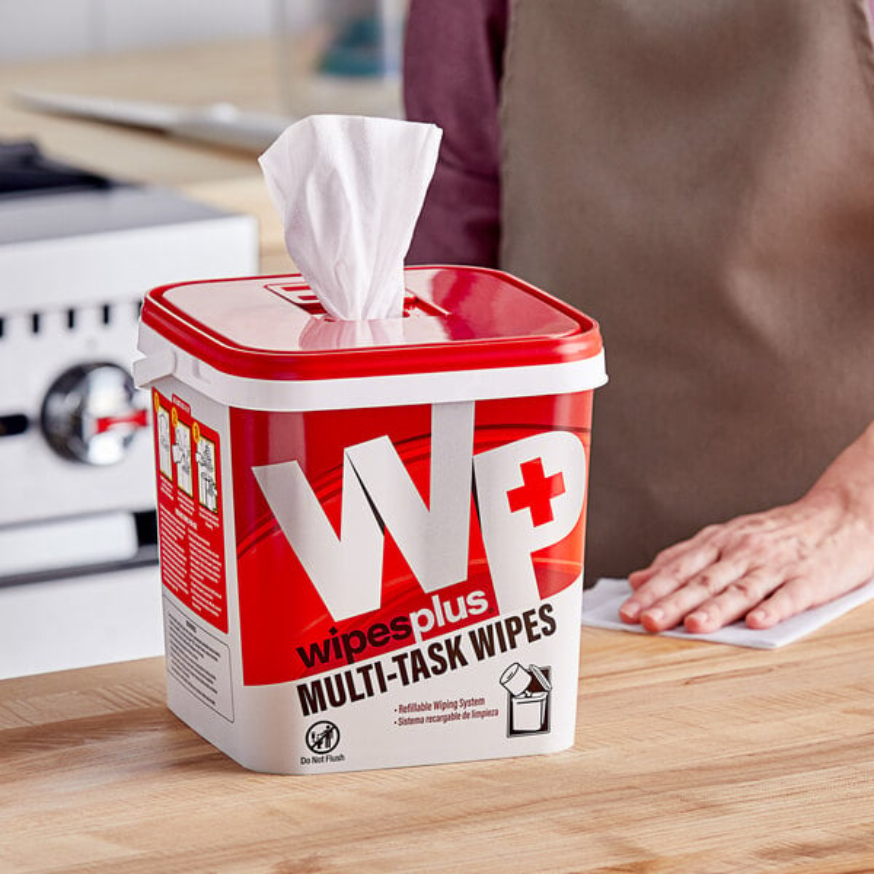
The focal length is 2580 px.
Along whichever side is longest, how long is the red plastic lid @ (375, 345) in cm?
18.8
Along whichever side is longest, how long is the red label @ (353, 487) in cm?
15.0
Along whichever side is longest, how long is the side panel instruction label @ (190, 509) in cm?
9.4
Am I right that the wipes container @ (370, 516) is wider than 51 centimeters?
no
